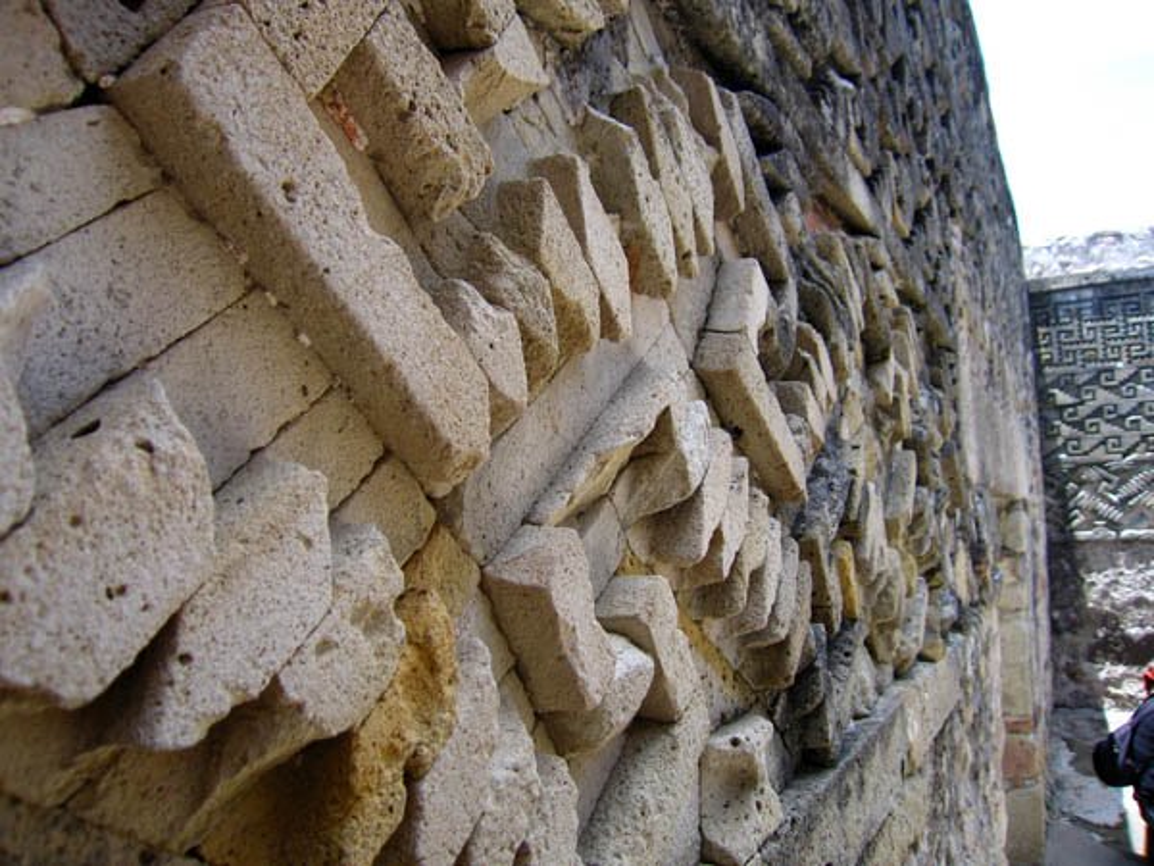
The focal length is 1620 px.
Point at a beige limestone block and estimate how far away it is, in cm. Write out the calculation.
Pixel: (308, 237)
Edge pixels: (166, 37), (470, 468)
Apparent span = √((470 - 166)² + (468 - 37)²) = 527 px
Actual span ≈ 27.2 cm
Depth = focal length × actual span / apparent span = 1620 × 27.2 / 527 = 83.6 cm
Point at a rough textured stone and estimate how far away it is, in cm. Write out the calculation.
Pixel: (239, 607)
Edge pixels: (158, 745), (316, 476)
Apparent span = √((316 - 158)² + (745 - 476)²) = 312 px
Actual span ≈ 14.9 cm
Depth = focal length × actual span / apparent span = 1620 × 14.9 / 312 = 77.4 cm
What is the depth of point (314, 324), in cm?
85.4
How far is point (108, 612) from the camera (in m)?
0.707
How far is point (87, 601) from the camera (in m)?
0.699
